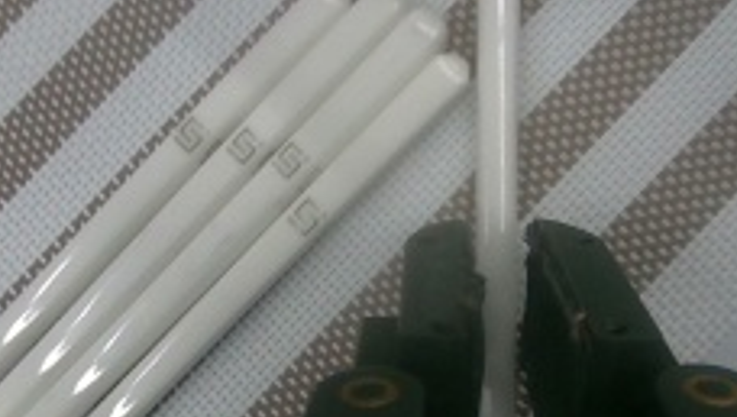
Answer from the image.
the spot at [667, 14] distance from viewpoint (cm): 11.7
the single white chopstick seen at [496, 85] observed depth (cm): 11.8
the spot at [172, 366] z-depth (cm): 11.9
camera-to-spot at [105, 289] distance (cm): 12.0
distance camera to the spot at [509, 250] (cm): 10.1
